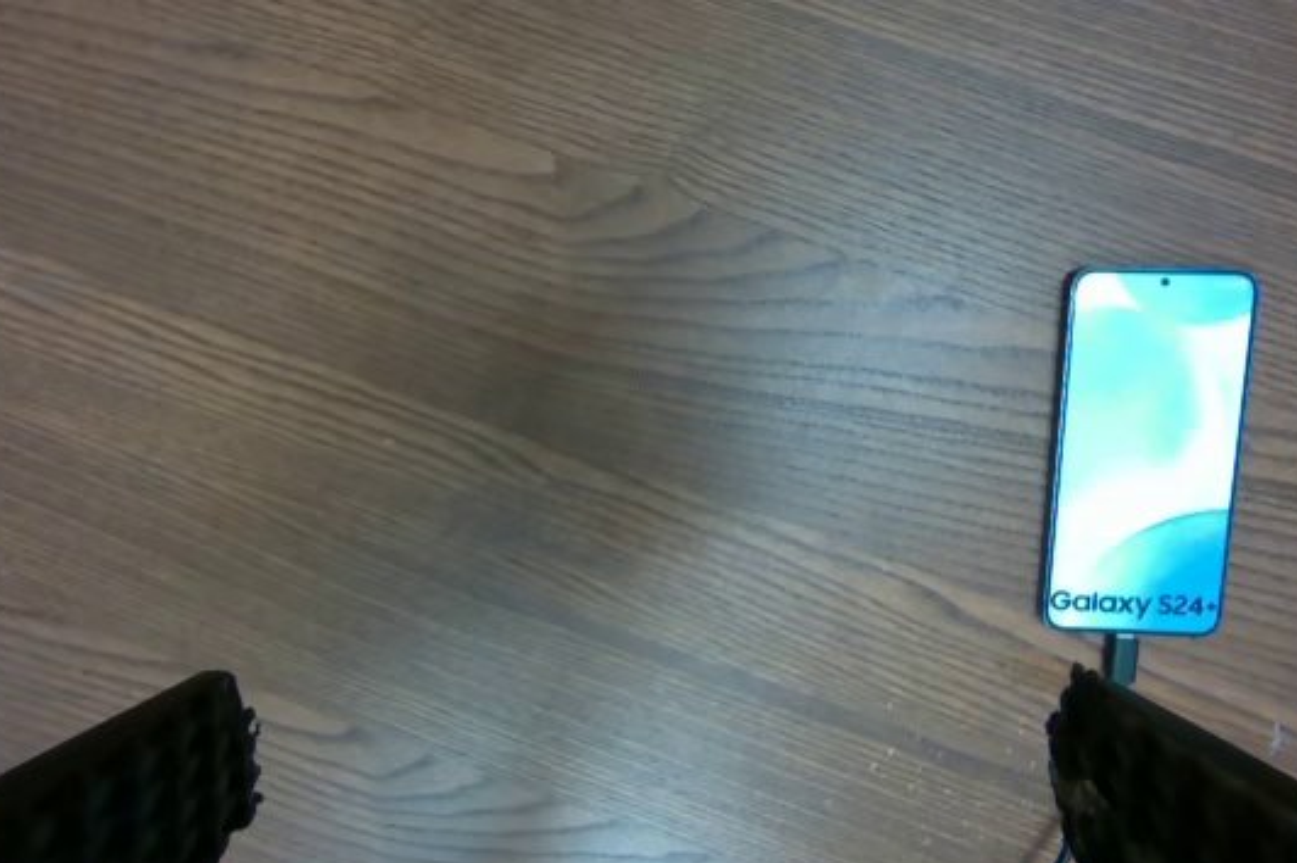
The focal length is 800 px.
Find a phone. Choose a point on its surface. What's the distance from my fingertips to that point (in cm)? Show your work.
Where the fingertips would meet: at (622, 721), depth ≈ 9.5 cm
Phone: at (1156, 340), depth ≈ 33.0 cm
Forward = object depth - fingertip depth = 33.0 - 9.5 = 23.5 cm
Right of the fingertips ≈ 22.2 cm
Down from the fingertips ≈ -7.6 cm
Straight-line distance = √(forward² + right² + down²) = √(23.5² + 22.2² + (-7.6)²) = 33.2 cm
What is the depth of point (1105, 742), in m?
0.079
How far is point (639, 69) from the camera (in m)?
0.339
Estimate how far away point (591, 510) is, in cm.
36.2
